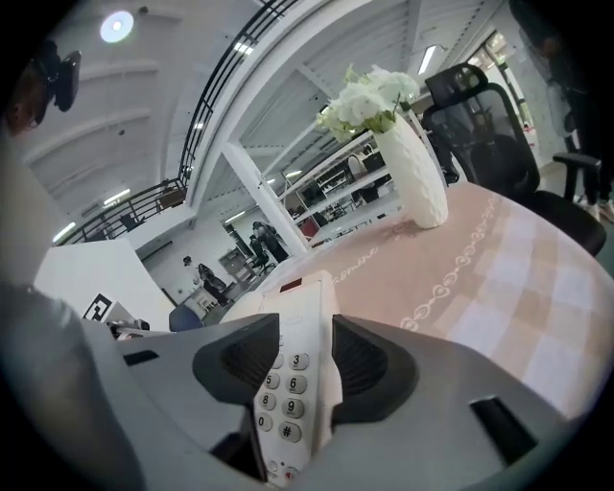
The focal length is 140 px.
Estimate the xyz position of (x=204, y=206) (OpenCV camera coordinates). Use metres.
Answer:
(-2.738, -0.999, 3.425)

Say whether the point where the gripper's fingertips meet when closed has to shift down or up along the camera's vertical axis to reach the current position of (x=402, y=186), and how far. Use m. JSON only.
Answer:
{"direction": "up", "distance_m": 0.145}

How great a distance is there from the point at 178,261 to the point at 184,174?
8.107ft

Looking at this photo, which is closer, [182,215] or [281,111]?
[281,111]

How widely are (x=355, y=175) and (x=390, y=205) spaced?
0.956 m

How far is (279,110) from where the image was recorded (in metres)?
2.083

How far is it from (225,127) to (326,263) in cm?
245.7

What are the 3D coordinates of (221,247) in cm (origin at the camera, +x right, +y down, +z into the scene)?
(-280.3, 15.2, 442.6)

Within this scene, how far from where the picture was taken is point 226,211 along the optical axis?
4785 millimetres

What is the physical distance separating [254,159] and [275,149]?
715 millimetres

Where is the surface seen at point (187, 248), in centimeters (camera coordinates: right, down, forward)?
(-356.1, 16.7, 367.5)

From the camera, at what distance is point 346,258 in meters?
0.311

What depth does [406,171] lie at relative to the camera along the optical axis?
17.8 cm

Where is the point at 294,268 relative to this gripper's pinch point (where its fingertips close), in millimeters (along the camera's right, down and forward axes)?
(-30, 30, 353)

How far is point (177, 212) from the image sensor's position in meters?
2.986

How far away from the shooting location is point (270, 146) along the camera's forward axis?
321.9 cm

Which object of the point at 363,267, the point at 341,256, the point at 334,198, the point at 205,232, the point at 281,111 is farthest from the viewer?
the point at 205,232

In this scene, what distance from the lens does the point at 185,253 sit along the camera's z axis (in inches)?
141.41

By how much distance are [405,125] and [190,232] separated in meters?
5.249

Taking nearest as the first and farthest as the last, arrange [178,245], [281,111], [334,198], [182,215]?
[334,198] → [281,111] → [182,215] → [178,245]

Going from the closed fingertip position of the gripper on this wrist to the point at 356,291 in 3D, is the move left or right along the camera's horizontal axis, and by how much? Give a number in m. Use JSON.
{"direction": "right", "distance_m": 0.084}

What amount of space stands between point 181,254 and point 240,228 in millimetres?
2141

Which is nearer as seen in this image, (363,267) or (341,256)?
(363,267)

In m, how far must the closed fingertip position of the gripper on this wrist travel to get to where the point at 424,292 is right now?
0.143

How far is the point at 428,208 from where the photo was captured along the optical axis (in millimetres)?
187

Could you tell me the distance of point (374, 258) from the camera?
24.7 centimetres
